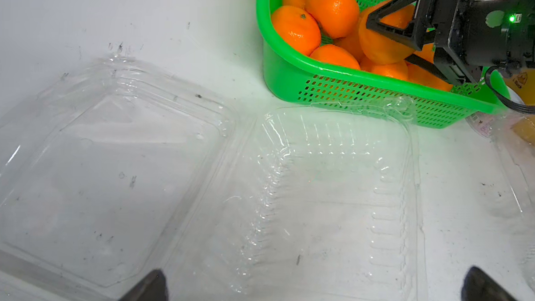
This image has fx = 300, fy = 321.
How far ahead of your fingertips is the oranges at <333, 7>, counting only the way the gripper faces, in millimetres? 333 mm.
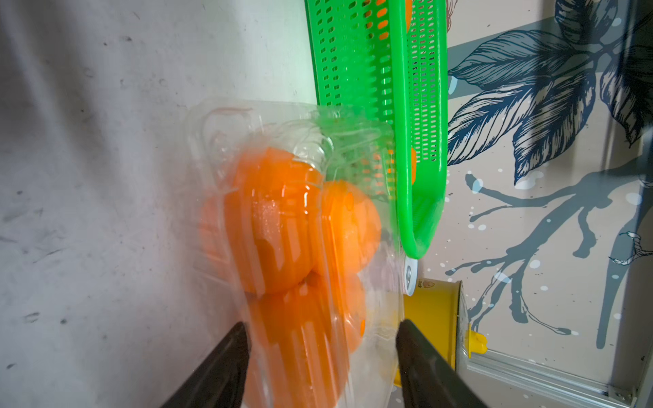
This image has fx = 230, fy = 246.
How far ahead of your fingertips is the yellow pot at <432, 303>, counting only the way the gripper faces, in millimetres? 194 mm.
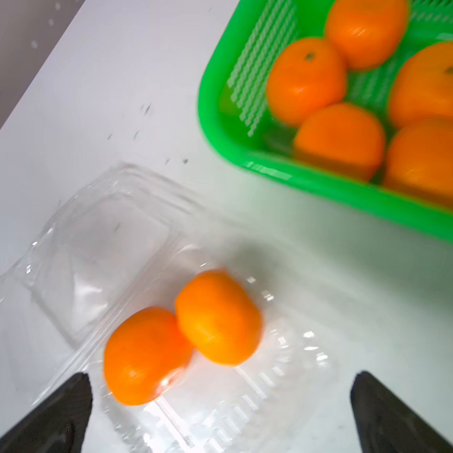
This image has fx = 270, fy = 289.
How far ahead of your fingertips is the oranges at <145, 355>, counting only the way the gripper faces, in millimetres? 79 mm.
